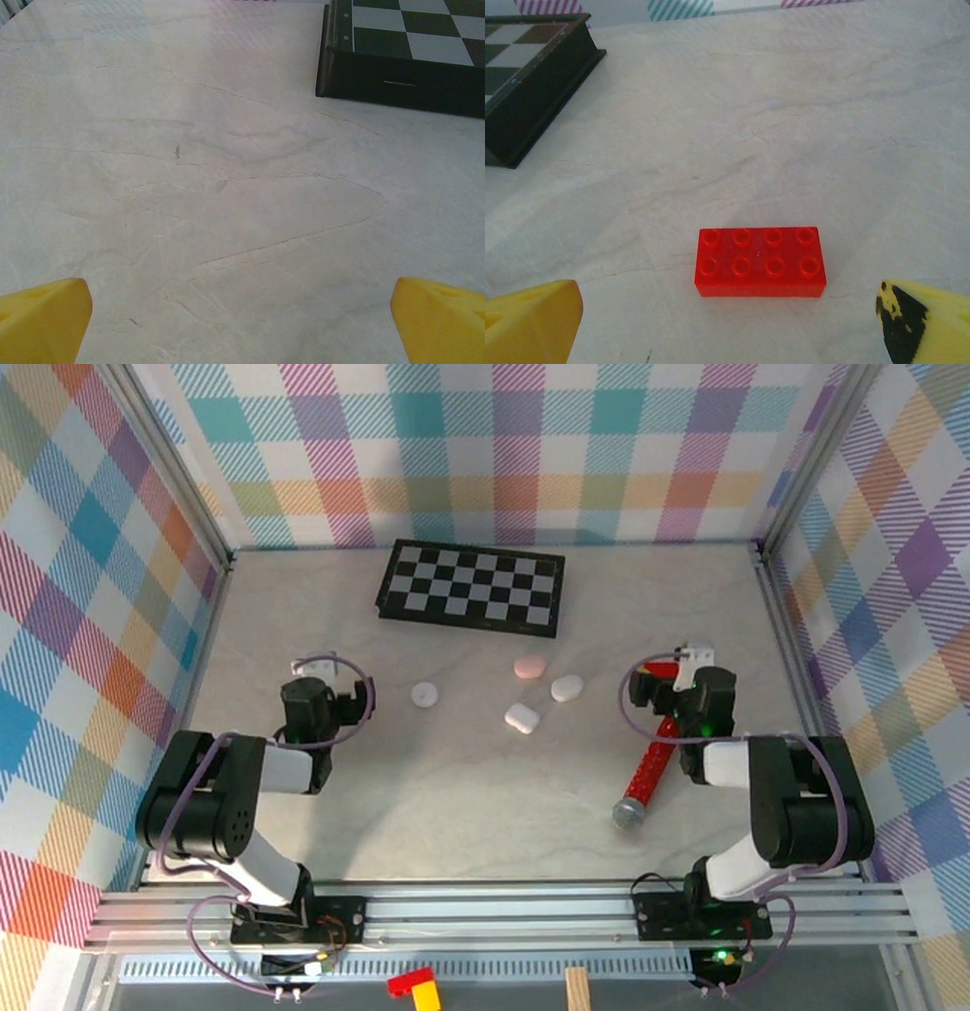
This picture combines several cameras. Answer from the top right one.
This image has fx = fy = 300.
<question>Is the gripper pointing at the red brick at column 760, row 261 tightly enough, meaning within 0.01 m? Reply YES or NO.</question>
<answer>NO</answer>
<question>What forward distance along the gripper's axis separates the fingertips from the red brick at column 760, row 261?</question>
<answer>4.7 cm forward.</answer>
